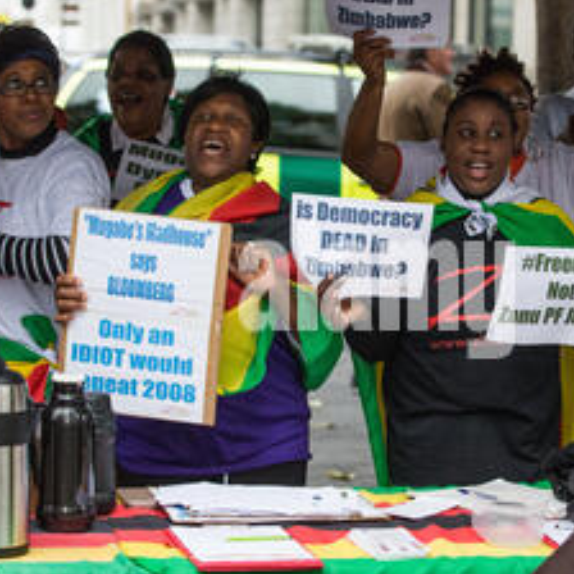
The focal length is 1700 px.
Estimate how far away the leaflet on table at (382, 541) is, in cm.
375.2
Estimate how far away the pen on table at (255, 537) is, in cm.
374.0
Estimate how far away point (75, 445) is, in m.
3.736
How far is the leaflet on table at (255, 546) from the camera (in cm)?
365.4
